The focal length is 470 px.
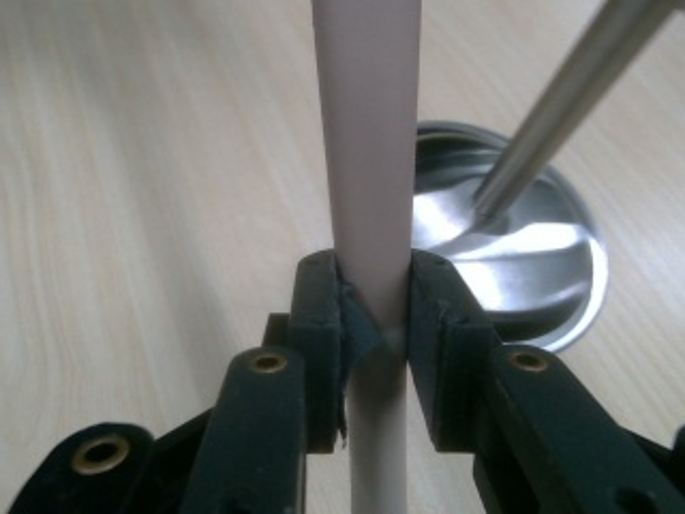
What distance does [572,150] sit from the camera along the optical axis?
0.298 metres

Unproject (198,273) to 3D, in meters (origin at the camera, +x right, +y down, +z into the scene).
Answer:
(-0.067, 0.007, 0.212)

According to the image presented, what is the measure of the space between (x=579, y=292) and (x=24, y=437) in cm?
24.8

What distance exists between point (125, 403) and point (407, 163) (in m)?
0.158

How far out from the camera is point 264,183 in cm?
24.3

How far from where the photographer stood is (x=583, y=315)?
229 millimetres

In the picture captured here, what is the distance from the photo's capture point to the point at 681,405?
22.6 centimetres

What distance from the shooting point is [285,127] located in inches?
10.38

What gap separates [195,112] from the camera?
25.7 centimetres

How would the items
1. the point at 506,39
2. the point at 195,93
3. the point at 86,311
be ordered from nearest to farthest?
the point at 86,311 < the point at 195,93 < the point at 506,39

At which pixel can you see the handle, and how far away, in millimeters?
[369, 138], 76 millimeters

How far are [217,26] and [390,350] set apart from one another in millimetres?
271

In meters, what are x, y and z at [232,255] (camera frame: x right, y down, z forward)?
(-0.052, -0.001, 0.220)

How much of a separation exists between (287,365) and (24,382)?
0.163 m

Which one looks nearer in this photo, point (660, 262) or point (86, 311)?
point (86, 311)

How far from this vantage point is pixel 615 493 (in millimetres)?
47

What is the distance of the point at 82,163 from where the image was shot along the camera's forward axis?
8.98 inches

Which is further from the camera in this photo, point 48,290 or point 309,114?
point 309,114
